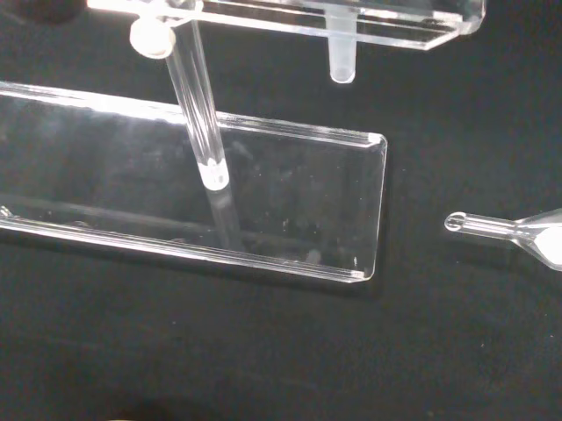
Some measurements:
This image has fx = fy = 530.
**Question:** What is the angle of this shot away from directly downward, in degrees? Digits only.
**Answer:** 24

